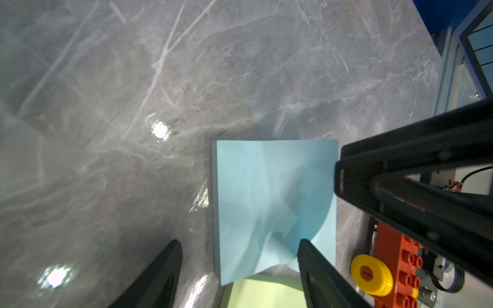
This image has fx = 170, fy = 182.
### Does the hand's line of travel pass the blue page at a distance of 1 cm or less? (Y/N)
N

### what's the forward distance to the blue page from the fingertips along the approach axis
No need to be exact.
I'd say 2 cm.

